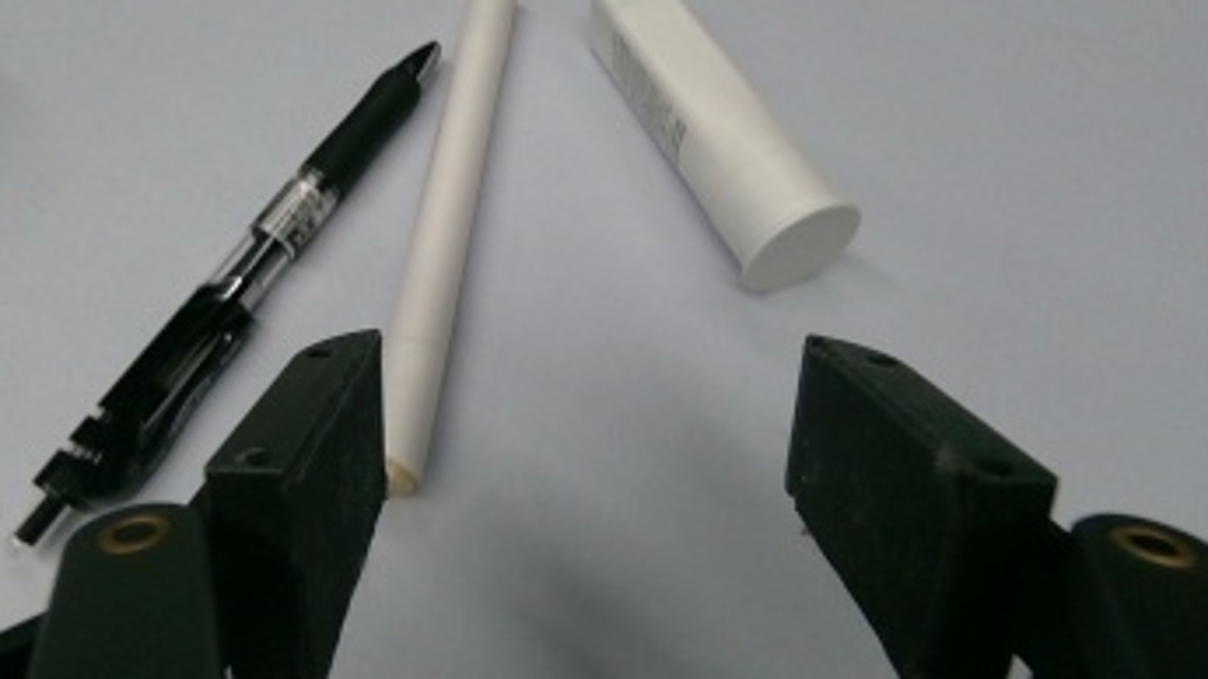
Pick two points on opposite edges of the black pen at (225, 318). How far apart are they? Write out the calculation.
True size ≈ 13.1 cm
Edge pixels: (32, 545), (421, 90)
Size in pixels = sqrt((421 - 32)^2 + (545 - 90)^2) = 599 px
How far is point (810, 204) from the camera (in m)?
0.152
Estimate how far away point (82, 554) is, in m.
0.064
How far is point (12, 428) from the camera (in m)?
0.155
